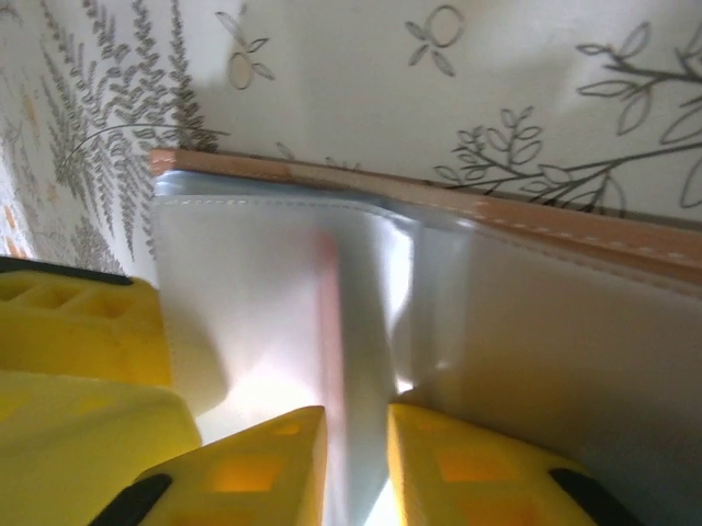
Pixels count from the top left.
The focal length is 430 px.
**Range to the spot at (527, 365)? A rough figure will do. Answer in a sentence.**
It's 7 centimeters away.

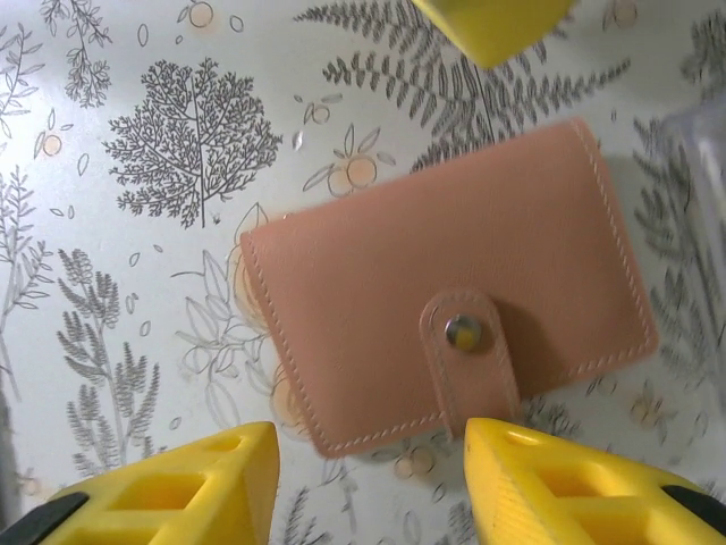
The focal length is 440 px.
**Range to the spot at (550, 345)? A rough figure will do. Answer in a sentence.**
It's 12 centimeters away.

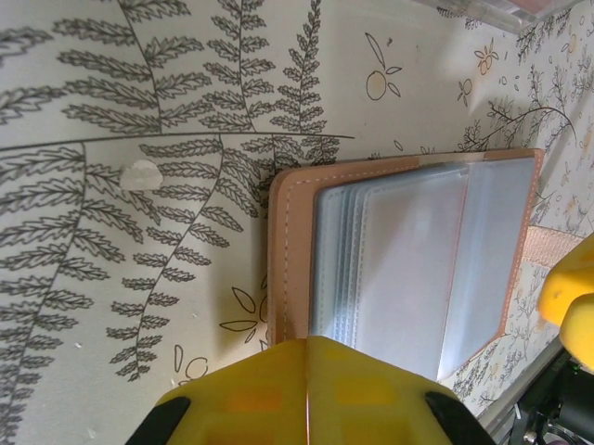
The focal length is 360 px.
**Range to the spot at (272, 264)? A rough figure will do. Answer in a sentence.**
It's 9 centimeters away.

